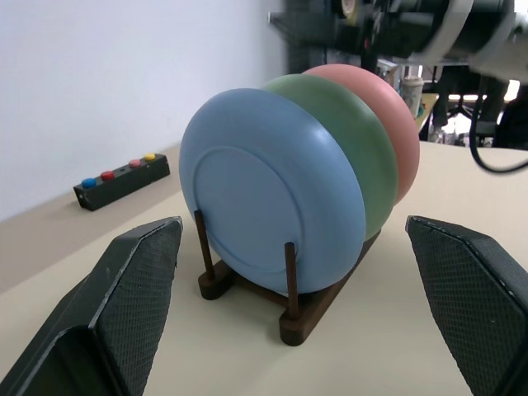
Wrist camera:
Depth check: which is nearer the camera, the blue plate at pixel [273, 193] or the pink plate at pixel [388, 107]? -> blue plate
What is the real-world size of the black button box at its longest? Give it in centimetres. -> 17.4
Can I get the width of the black button box? Give it in centimetres. -> 5.0
What's the depth to the black button box? Give it in centimetres. -> 57.3
Tell me the distance from the viewpoint to the green plate at pixel [354, 141]. Give it in centimetres. -> 25.5
